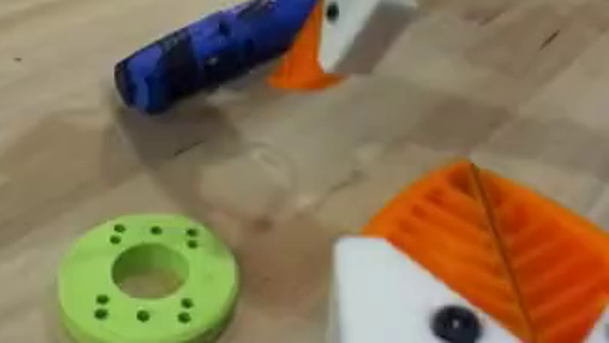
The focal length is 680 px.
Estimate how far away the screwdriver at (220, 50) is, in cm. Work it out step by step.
True size ~ 5.0 cm
Edges: (206, 18), (234, 79)
Size in pixels = sqrt((234 - 206)**2 + (79 - 18)**2) = 67 px
Depth = focal length * true size / size in pixels = 680 * 5.0 / 67 = 50.7 cm
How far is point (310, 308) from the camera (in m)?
0.36
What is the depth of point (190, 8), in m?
0.62
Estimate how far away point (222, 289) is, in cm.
34.1
